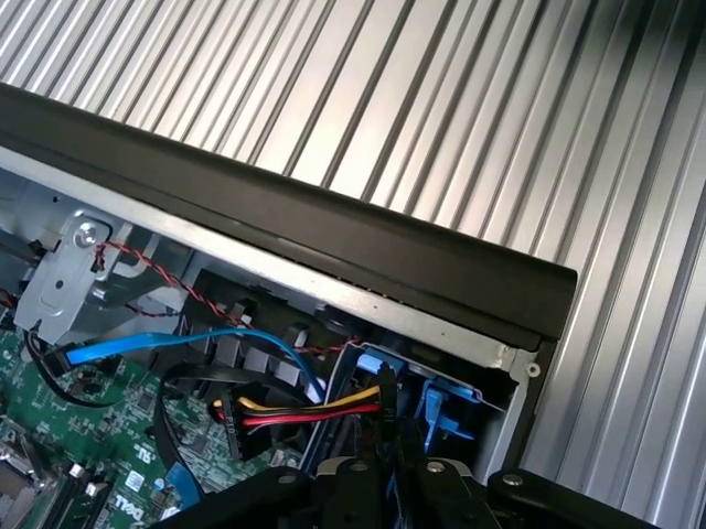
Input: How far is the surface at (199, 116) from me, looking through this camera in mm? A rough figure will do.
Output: 435 mm
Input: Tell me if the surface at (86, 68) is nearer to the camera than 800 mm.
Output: Yes
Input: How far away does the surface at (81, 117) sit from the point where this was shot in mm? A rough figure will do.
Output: 236 mm
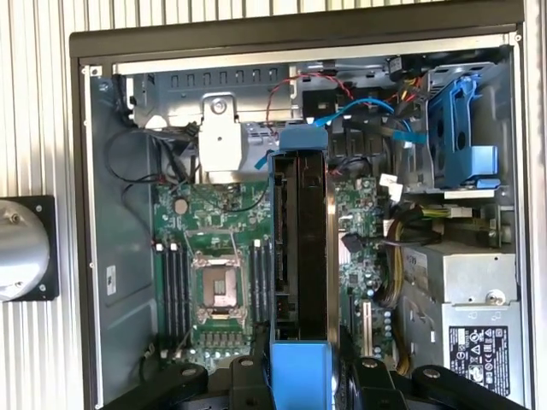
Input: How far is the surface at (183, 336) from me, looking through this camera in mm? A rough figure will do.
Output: 468 mm
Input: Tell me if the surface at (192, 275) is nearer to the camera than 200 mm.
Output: No
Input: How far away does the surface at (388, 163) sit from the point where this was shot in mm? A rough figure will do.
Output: 409 mm
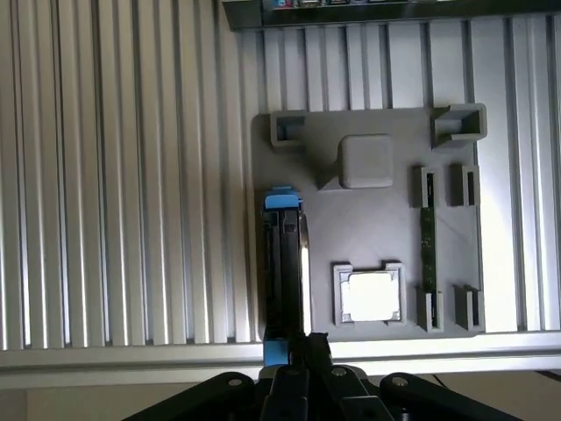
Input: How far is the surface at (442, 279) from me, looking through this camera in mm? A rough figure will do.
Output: 315 mm
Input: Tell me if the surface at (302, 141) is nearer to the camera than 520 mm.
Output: Yes
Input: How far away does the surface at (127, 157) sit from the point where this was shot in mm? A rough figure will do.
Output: 331 mm
